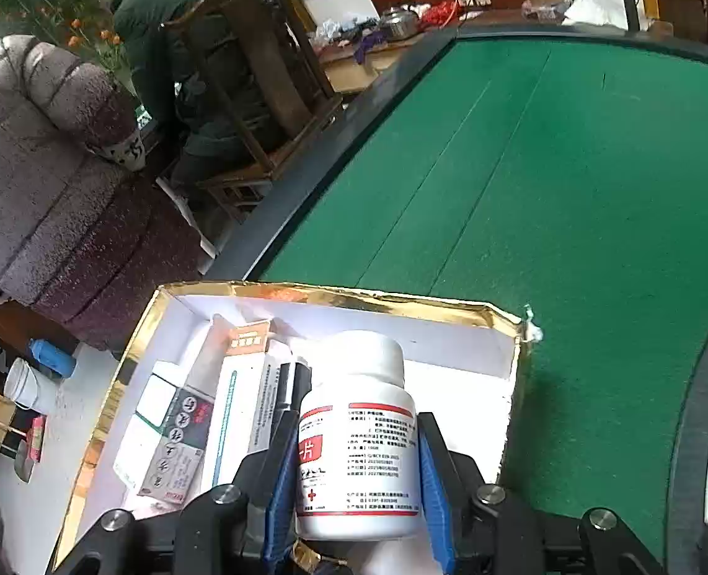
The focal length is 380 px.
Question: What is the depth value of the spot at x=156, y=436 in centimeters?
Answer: 17.1 cm

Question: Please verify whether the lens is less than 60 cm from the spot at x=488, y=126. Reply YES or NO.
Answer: YES

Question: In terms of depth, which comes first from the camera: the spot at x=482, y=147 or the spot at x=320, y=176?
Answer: the spot at x=482, y=147

